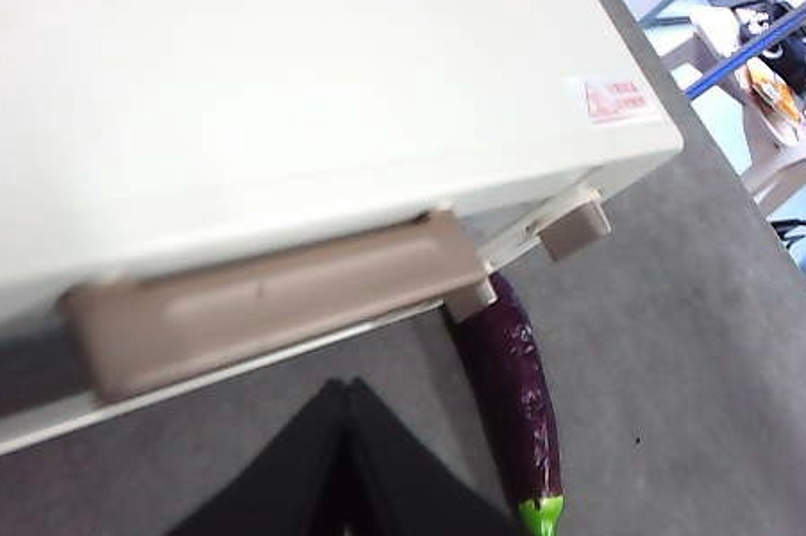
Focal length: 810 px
the beige bar handle separation from fingertips:
9 cm
